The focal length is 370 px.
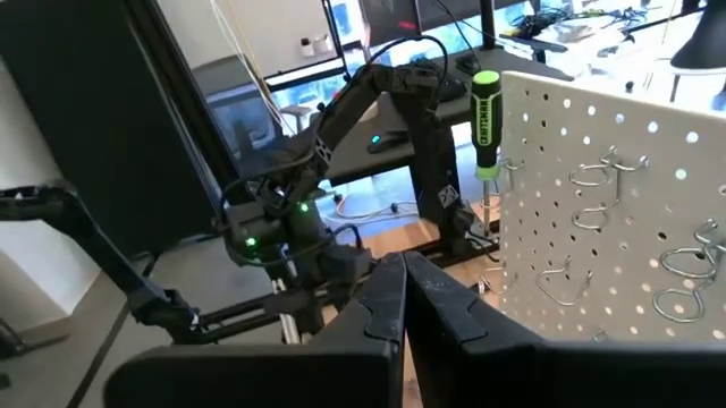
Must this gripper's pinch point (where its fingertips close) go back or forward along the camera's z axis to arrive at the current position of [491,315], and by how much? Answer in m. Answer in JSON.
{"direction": "back", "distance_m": 0.043}

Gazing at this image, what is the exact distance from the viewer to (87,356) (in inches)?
77.80

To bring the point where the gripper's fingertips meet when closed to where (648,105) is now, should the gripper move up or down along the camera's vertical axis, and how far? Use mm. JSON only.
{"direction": "up", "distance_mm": 84}

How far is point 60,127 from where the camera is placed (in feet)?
7.41

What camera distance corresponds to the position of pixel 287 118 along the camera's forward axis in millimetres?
2470

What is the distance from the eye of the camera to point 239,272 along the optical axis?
2.22m

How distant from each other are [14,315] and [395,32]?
2.80m

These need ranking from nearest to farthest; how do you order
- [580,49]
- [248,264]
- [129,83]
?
[248,264]
[580,49]
[129,83]

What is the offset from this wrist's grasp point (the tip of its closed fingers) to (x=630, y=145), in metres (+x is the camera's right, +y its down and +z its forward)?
(0.174, -0.061, 0.148)

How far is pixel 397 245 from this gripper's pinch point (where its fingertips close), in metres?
0.78

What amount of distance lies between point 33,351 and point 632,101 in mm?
3013

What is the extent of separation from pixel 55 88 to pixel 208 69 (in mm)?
899

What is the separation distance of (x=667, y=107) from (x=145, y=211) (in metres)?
2.90

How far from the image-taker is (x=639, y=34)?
2080mm

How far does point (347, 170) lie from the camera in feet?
3.37

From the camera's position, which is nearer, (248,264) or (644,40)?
(248,264)

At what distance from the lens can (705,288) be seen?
0.24 meters

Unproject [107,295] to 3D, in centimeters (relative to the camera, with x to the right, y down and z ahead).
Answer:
(-177.5, 60.8, 244.6)

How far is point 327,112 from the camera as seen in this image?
20.12 inches

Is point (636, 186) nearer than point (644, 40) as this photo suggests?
Yes

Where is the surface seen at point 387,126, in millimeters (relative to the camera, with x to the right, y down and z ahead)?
(56, -253, 1172)

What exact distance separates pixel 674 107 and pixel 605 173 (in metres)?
0.07

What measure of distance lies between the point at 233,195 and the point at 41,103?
2447mm

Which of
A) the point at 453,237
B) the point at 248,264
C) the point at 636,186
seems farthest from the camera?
the point at 453,237

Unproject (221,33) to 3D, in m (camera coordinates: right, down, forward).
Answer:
(-0.982, -1.140, 2.408)

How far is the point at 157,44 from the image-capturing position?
48.6 centimetres
